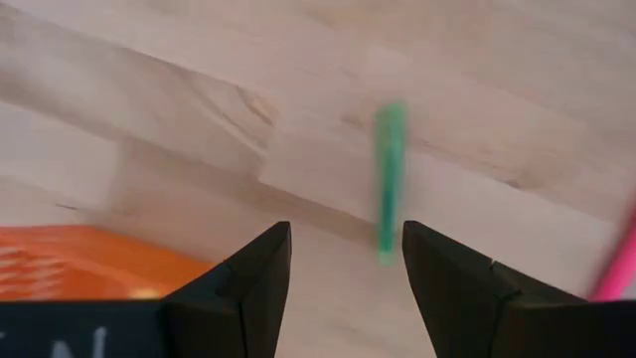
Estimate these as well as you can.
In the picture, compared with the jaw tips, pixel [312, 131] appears higher.
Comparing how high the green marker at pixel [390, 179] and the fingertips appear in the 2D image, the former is higher.
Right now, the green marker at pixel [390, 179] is 0.08 m from the gripper tips.
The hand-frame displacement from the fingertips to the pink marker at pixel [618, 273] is 0.15 m right, 0.05 m down and 0.05 m forward.
